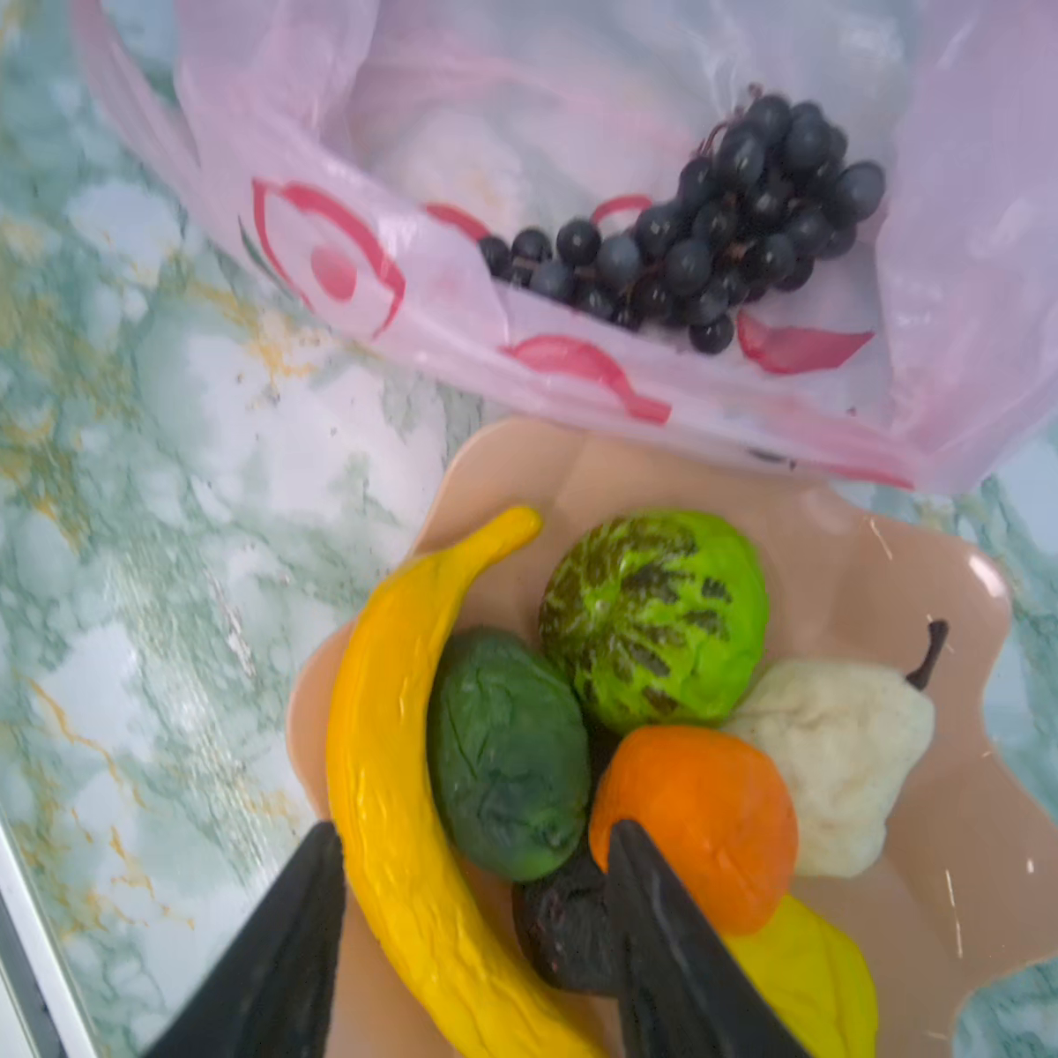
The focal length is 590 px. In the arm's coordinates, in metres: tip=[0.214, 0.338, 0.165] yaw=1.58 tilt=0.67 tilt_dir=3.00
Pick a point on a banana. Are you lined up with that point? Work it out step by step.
Banana: at (398, 735)
Spot straight below the gripper: (429, 758)
Offset right in the image ≈ -0.009 m
Offset up in the image ≈ 0.006 m
Image right, in the arm's axes = (cos(yaw), sin(yaw)) = (cos(1.58), sin(1.58)) = (-0.009, 1.000)
Image up, in the arm's axes = (-sin(yaw), cos(yaw)) = (-1.000, -0.009)
Move = offset right * image right + offset up * image up = -0.009 * (-0.009, 1.000) + 0.006 * (-1.000, -0.009) = (-0.006, -0.009) m
Target = tip + move = (0.214, 0.338) + (-0.006, -0.009) = (0.208, 0.329) m
Distance to move = sqrt((-0.006)^2 + (-0.009)^2) = 0.011 m
Lined up (within 0.02 m)? 0.011 < 0.02, so yes
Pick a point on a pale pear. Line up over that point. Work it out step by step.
Pale pear: at (837, 761)
Spot straight below the gripper: (429, 758)
Offset right in the image ≈ 0.125 m
Offset up in the image ≈ -0.001 m
Image right, in the arm's axes = (cos(yaw), sin(yaw)) = (cos(1.58), sin(1.58)) = (-0.009, 1.000)
Image up, in the arm's axes = (-sin(yaw), cos(yaw)) = (-1.000, -0.009)
Move = offset right * image right + offset up * image up = 0.125 * (-0.009, 1.000) + (-0.001) * (-1.000, -0.009) = (0.000, 0.125) m
Target = tip + move = (0.214, 0.338) + (0.000, 0.125) = (0.214, 0.463) m
Distance to move = sqrt(0.000^2 + 0.125^2) = 0.125 m
Lined up before the move (within 0.02 m)? 0.125 >= 0.02, so no
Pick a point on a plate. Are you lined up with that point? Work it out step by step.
Plate: at (937, 915)
Spot straight below the gripper: (429, 758)
Offset right in the image ≈ 0.185 m
Offset up in the image ≈ -0.058 m
Image right, in the arm's axes = (cos(yaw), sin(yaw)) = (cos(1.58), sin(1.58)) = (-0.009, 1.000)
Image up, in the arm's axes = (-sin(yaw), cos(yaw)) = (-1.000, -0.009)
Move = offset right * image right + offset up * image up = 0.185 * (-0.009, 1.000) + (-0.058) * (-1.000, -0.009) = (0.056, 0.186) m
Target = tip + move = (0.214, 0.338) + (0.056, 0.186) = (0.270, 0.524) m
Distance to move = sqrt(0.056^2 + 0.186^2) = 0.194 m
Lined up (within 0.02 m)? 0.194 >= 0.02, so no
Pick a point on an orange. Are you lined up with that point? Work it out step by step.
Orange: at (696, 823)
Spot straight below the gripper: (429, 758)
Offset right in the image ≈ 0.068 m
Offset up in the image ≈ -0.012 m
Image right, in the arm's axes = (cos(yaw), sin(yaw)) = (cos(1.58), sin(1.58)) = (-0.009, 1.000)
Image up, in the arm's axes = (-sin(yaw), cos(yaw)) = (-1.000, -0.009)
Move = offset right * image right + offset up * image up = 0.068 * (-0.009, 1.000) + (-0.012) * (-1.000, -0.009) = (0.011, 0.068) m
Target = tip + move = (0.214, 0.338) + (0.011, 0.068) = (0.225, 0.406) m
Distance to move = sqrt(0.011^2 + 0.068^2) = 0.069 m
Lined up (within 0.02 m)? 0.069 >= 0.02, so no
